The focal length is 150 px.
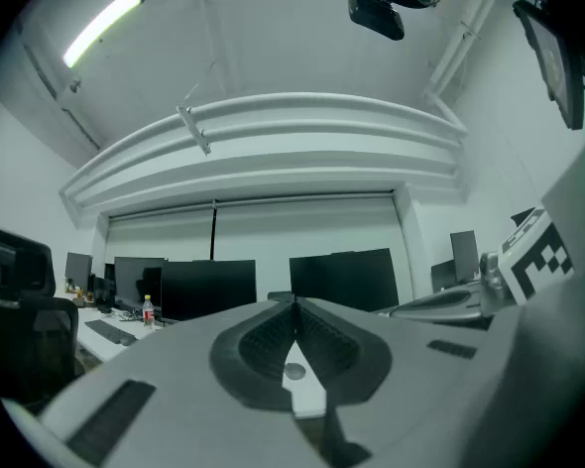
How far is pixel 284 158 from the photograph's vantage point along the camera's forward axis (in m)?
1.10

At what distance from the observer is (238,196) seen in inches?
47.86

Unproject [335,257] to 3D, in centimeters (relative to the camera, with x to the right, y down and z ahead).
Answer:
(20.6, 11.2, 69.4)

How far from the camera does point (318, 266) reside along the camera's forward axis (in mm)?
682

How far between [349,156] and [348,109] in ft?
1.44

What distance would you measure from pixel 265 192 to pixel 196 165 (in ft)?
2.06

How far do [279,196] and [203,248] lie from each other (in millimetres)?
784

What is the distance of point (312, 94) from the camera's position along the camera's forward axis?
0.64 metres

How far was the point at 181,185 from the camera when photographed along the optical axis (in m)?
1.09

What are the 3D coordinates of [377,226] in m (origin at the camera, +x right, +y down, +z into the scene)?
(0.760, -0.063, 1.230)

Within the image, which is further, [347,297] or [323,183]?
[323,183]

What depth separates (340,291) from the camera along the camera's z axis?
64.8 centimetres

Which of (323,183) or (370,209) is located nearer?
(323,183)

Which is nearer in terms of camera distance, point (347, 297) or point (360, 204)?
point (347, 297)

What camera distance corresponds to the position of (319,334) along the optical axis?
7.8 centimetres

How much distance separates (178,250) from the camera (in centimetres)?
115.4

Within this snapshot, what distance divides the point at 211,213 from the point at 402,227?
1764 mm

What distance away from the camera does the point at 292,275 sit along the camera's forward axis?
67.2 centimetres

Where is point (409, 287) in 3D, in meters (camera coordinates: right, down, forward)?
(1.036, 0.481, 1.085)

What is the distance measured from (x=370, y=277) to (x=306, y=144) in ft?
3.44

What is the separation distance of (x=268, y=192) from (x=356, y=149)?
0.83m
